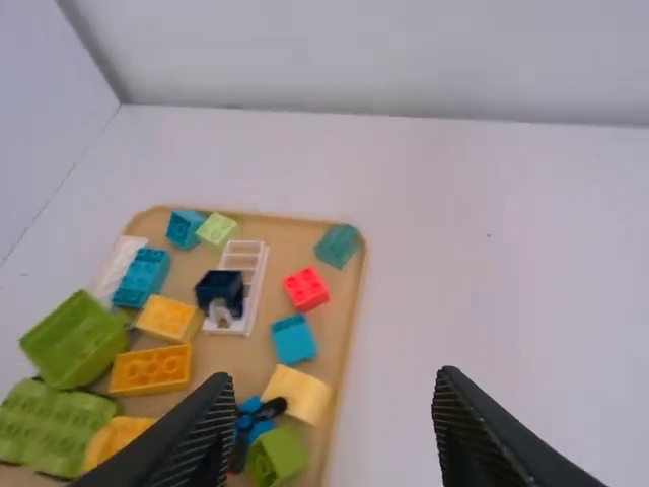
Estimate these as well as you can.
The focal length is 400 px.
Query: Imagine someone sliding the dark blue block at (x=220, y=290) over to the wooden tray at (x=346, y=340). Right or left, in the image?
Result: right
Query: Which vertical direction in the frame gets the dark blue block at (x=220, y=290) over to the orange-yellow brick at (x=150, y=370)?
Result: down
Query: Toward which side of the picture must the red brick at (x=306, y=289) be pushed to come into line with the gripper?
Result: right
Query: The orange-yellow brick at (x=150, y=370) left of gripper? True or false?
Result: true
